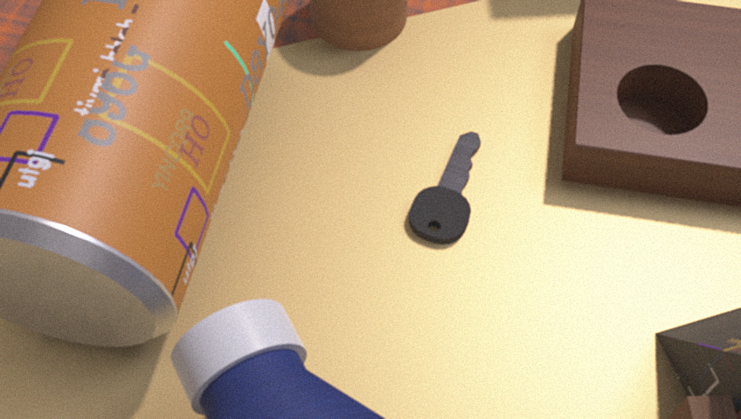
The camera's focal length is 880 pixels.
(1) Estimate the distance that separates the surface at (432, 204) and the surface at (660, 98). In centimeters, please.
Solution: 8.8
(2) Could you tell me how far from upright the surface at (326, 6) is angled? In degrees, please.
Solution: 0
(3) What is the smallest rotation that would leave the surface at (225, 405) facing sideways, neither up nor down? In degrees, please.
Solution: 48
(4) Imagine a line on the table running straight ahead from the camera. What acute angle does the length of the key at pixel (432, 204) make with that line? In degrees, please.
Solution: 21
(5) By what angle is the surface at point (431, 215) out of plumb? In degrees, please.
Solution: 90
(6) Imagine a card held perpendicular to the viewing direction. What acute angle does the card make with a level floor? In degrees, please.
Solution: 32
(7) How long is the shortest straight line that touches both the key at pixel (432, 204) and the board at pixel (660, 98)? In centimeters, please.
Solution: 2.7
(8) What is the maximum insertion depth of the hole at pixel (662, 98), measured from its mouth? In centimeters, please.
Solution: 1.8
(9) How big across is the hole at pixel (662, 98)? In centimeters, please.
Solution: 2.8
